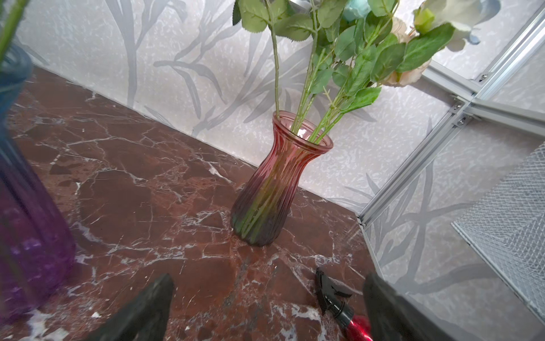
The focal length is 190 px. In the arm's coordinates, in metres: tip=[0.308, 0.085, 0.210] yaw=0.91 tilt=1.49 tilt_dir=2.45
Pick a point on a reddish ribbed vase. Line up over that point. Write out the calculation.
Reddish ribbed vase: pixel (264, 189)
Going straight down, the gripper lands: below the picture
Error right in the picture ≈ 0.035 m
Error up in the picture ≈ 0.202 m
Picture right, in the arm's axes = (cos(yaw), sin(yaw)) = (cos(0.91), sin(0.91)) = (0.614, 0.790)
Picture up, in the arm's axes = (-sin(yaw), cos(yaw)) = (-0.790, 0.614)
Move = error right × picture right + error up × picture up = 0.035 × (0.614, 0.790) + 0.202 × (-0.790, 0.614) = (-0.138, 0.152) m
Goal = tip + move = (0.308, 0.085) + (-0.138, 0.152) = (0.170, 0.237) m
Distance to move = √((-0.138)² + 0.152²) = 0.205 m
Already lined up (within 0.02 m)? 0.205 ≥ 0.02, so no
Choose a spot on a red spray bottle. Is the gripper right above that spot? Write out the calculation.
Red spray bottle: pixel (339, 306)
Going straight down, the gripper lands: below the picture
Error right in the picture ≈ 0.193 m
Error up in the picture ≈ 0.098 m
Picture right, in the arm's axes = (cos(yaw), sin(yaw)) = (cos(0.91), sin(0.91)) = (0.614, 0.790)
Picture up, in the arm's axes = (-sin(yaw), cos(yaw)) = (-0.790, 0.614)
Move = error right × picture right + error up × picture up = 0.193 × (0.614, 0.790) + 0.098 × (-0.790, 0.614) = (0.041, 0.213) m
Goal = tip + move = (0.308, 0.085) + (0.041, 0.213) = (0.349, 0.298) m
Distance to move = √(0.041² + 0.213²) = 0.217 m
Lined up (within 0.02 m)? 0.217 ≥ 0.02, so no
